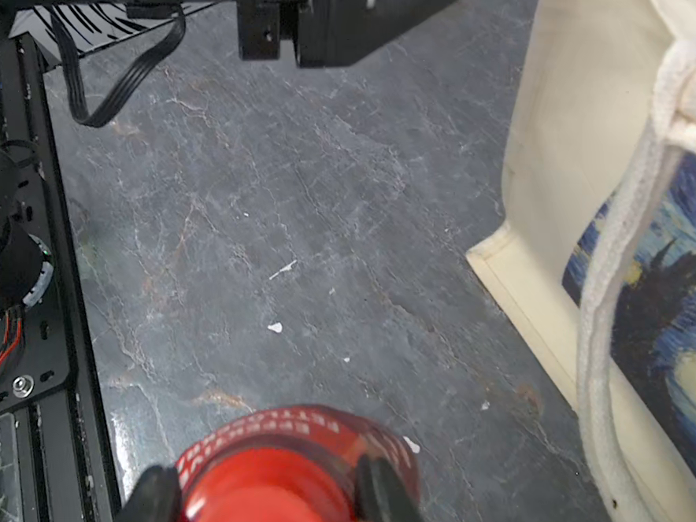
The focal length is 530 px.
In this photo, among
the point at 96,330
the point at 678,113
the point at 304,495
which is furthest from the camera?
the point at 96,330

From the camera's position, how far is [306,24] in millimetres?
152

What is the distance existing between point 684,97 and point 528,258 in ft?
0.837

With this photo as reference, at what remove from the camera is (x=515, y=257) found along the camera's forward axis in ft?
1.337

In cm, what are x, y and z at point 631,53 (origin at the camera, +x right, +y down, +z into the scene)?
(10.9, -7.8, 22.0)

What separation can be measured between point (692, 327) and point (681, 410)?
4.9 centimetres

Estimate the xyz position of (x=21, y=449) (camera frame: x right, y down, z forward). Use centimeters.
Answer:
(-23.2, 12.4, 36.0)

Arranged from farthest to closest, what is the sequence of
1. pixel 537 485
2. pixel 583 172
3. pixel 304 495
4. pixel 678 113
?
1. pixel 537 485
2. pixel 583 172
3. pixel 678 113
4. pixel 304 495

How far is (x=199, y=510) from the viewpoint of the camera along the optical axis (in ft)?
0.253

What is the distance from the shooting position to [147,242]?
0.432m

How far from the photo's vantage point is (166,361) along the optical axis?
1.281 feet

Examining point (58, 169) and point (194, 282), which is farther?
point (58, 169)

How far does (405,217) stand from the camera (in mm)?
442

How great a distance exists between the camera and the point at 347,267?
423 millimetres

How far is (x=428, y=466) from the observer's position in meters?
0.365

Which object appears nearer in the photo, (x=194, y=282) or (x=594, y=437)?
(x=594, y=437)

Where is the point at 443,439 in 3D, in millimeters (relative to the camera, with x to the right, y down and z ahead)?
(57, 104, 372)

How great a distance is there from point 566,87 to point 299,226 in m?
0.238

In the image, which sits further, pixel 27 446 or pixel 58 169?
pixel 58 169

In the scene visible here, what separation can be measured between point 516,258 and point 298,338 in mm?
166

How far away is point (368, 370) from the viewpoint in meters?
0.389

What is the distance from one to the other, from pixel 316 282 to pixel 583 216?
7.73 inches

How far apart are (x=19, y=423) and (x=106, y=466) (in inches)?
2.99
